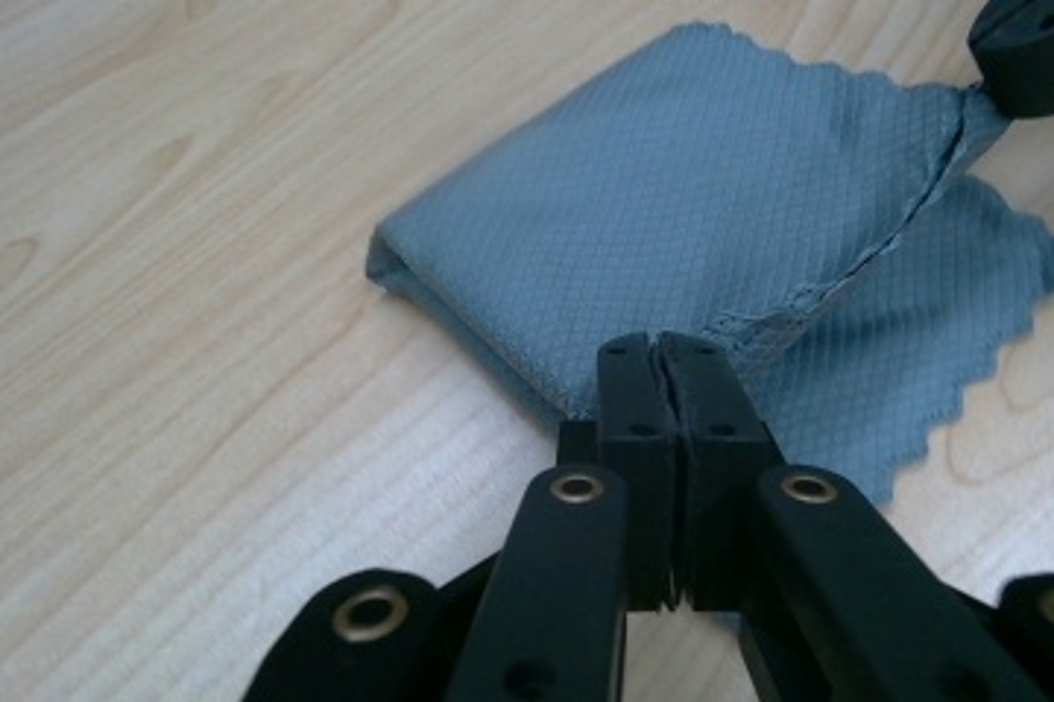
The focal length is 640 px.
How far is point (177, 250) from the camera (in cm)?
17.4
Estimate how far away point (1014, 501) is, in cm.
12.6
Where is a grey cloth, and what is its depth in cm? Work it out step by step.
Location: (730, 200)
Edge pixels: (445, 175), (1028, 319)
Apparent span = sqrt((1028 - 445)^2 + (319 - 175)^2) = 601 px
Real span ≈ 14.2 cm
Depth = focal length * real span / apparent span = 640 * 14.2 / 601 = 15.1 cm
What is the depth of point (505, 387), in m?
0.15
